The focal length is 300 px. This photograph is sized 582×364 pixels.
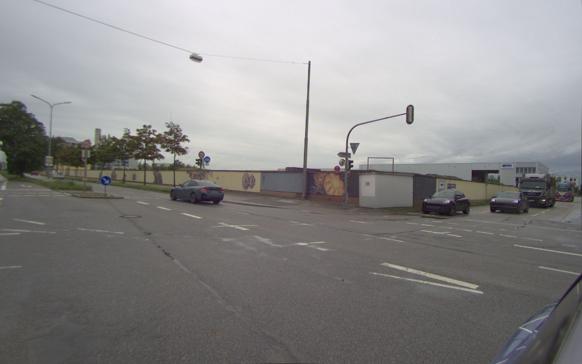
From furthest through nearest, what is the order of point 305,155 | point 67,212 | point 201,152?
point 201,152
point 305,155
point 67,212

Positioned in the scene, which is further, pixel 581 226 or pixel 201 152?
pixel 201 152

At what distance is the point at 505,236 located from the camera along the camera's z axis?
10952 millimetres

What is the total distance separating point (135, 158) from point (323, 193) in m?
25.2

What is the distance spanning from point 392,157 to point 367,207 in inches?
151

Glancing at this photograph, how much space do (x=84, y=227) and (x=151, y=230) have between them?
1.96m

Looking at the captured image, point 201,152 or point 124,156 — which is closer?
point 201,152

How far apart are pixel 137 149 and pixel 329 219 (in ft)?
97.9

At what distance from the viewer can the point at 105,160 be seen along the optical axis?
52.9 metres

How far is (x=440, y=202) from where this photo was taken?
19683mm

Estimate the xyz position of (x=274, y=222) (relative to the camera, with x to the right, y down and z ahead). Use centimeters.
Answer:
(-47, 158, 1123)

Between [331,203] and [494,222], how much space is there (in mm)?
10096

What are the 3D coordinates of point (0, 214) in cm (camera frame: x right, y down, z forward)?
(-965, 116, 1014)

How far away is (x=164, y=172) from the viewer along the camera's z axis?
47338 mm

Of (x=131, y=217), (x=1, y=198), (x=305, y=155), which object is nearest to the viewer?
(x=131, y=217)

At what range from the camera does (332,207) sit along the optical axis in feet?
67.3

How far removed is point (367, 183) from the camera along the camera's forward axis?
21559 mm

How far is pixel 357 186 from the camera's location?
870 inches

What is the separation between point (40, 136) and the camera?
44.5 m

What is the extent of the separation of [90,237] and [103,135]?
5690 centimetres

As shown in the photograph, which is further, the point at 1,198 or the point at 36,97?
the point at 36,97

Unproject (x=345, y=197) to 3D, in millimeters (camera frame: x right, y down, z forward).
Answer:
(3839, 1160, 19740)

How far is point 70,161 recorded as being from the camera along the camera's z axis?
67.1 metres
